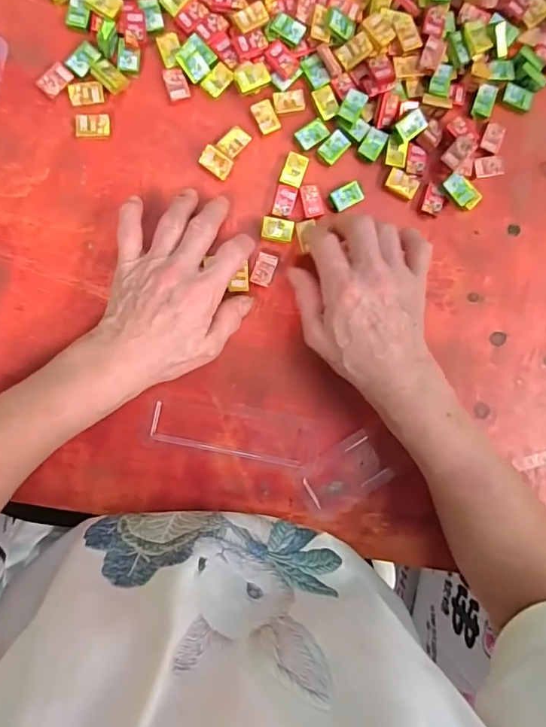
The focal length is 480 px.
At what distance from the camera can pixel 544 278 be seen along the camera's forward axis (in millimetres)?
432

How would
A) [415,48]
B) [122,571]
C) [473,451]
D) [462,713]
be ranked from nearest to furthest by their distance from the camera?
[462,713]
[122,571]
[473,451]
[415,48]

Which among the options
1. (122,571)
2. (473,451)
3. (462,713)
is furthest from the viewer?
(473,451)

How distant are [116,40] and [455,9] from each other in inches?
10.84

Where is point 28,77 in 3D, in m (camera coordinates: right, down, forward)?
(-0.189, -0.221, 0.353)

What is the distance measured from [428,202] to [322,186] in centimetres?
8.9

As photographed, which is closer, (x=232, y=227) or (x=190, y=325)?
(x=190, y=325)

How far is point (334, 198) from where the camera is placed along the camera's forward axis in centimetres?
39.2

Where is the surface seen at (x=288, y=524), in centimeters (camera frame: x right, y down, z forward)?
(1.0, 12.1, 36.9)

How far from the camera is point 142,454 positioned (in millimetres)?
372

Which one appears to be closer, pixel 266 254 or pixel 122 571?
pixel 122 571

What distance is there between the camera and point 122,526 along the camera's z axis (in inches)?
13.26

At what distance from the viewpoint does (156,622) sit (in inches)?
9.73

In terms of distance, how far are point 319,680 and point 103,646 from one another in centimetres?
10.7

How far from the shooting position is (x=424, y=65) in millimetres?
390

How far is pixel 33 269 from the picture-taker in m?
0.361

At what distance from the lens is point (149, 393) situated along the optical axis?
14.54 inches

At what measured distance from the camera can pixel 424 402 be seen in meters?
0.346

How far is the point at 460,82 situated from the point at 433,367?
0.244m

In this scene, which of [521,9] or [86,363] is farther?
[521,9]

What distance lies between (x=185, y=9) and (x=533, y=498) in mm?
450

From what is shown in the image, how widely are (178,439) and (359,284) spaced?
18.1cm

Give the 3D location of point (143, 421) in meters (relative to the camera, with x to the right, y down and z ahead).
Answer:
(-0.101, 0.044, 0.368)
